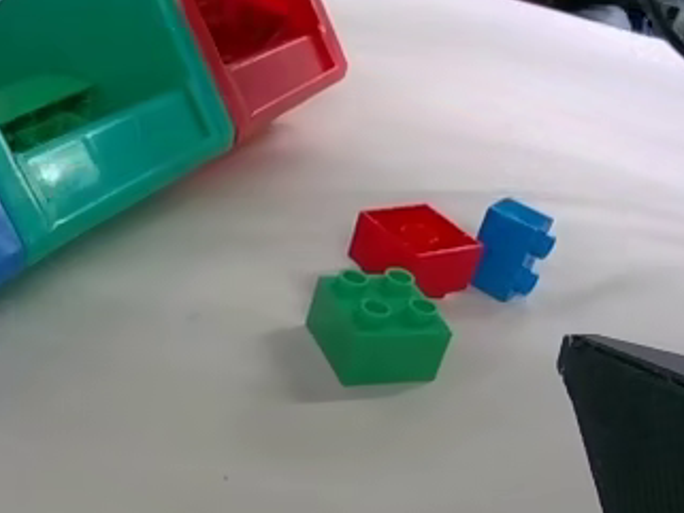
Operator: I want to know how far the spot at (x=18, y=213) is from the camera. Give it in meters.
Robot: Somewhere near 0.210 m.
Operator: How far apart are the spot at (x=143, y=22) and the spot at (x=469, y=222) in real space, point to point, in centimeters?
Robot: Estimated: 15.9 cm.
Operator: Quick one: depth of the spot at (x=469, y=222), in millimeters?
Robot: Looks like 371 mm.
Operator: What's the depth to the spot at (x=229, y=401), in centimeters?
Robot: 23.7 cm.
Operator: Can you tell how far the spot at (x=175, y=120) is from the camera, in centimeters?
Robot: I'd say 29.1 cm.
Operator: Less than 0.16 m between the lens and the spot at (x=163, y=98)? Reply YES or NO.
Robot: NO
